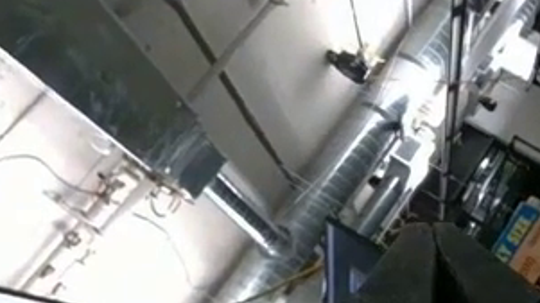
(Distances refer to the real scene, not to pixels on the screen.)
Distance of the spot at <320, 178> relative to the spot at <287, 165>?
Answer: 34 cm.
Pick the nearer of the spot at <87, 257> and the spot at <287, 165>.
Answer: The spot at <87, 257>.
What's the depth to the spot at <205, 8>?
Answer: 329 cm.
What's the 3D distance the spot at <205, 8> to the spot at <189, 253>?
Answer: 172 cm.
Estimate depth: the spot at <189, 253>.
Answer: 414 cm.
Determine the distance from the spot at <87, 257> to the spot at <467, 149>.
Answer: 364 cm.
